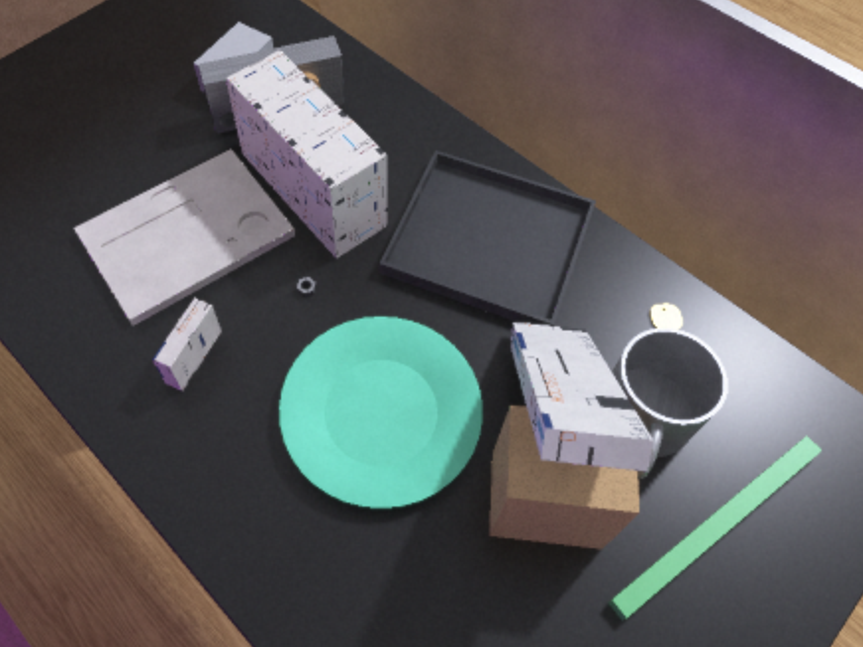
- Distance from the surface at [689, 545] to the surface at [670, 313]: 0.217 m
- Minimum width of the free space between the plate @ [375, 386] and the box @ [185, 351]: 0.082 m
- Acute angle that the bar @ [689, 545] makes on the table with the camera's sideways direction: 37 degrees
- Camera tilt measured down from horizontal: 62 degrees
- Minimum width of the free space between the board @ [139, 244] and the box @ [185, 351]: 0.038 m
